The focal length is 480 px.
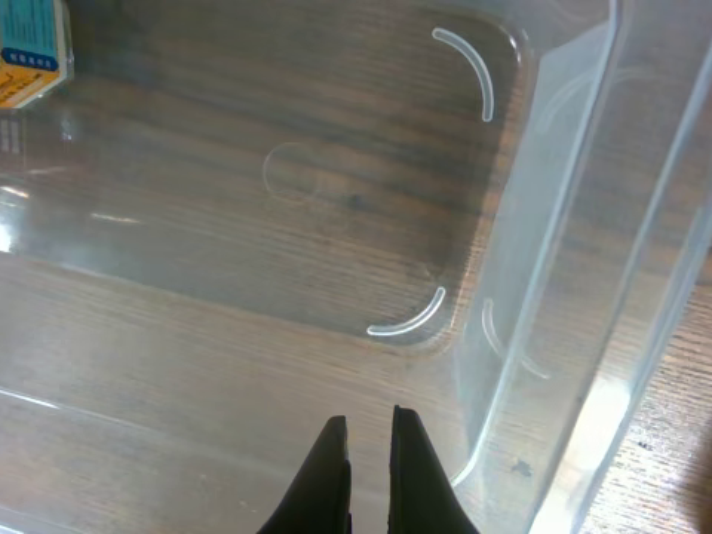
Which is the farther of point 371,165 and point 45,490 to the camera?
point 45,490

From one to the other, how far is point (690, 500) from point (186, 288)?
20.1 centimetres

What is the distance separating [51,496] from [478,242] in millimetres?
228

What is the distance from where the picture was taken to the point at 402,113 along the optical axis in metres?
0.153

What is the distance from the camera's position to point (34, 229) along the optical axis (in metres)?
0.186

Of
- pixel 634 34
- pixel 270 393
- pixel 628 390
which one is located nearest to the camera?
pixel 634 34

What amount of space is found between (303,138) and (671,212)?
0.119 m

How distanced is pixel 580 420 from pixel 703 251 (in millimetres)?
70

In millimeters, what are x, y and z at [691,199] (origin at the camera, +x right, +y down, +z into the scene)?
(103, -21, 147)

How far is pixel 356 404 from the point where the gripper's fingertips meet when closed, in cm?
9.1

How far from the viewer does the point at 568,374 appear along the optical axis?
168 millimetres

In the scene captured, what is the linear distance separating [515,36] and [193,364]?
163mm

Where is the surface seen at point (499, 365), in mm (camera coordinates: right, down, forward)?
(51, 35, 171)

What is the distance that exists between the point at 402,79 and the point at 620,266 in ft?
0.303

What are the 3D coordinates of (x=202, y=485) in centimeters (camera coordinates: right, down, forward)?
(-6.7, 9.5, 20.8)

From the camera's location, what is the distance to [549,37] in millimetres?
141

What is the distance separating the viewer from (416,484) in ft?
0.219

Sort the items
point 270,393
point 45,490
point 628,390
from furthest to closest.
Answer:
point 45,490 > point 270,393 > point 628,390

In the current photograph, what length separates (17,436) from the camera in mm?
218

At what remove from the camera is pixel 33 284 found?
7.62 inches

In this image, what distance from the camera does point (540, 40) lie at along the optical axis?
0.142 metres

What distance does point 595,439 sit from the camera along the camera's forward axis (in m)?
0.173

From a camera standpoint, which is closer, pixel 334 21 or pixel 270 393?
pixel 334 21

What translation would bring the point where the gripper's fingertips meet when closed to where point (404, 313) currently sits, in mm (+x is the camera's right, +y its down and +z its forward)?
(18, -18, 77)

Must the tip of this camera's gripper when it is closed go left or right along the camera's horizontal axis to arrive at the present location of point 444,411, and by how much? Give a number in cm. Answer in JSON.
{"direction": "right", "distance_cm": 3.4}

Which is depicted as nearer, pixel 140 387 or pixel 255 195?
pixel 255 195

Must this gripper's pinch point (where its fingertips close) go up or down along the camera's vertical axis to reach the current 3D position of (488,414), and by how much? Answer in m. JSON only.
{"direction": "down", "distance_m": 0.020}
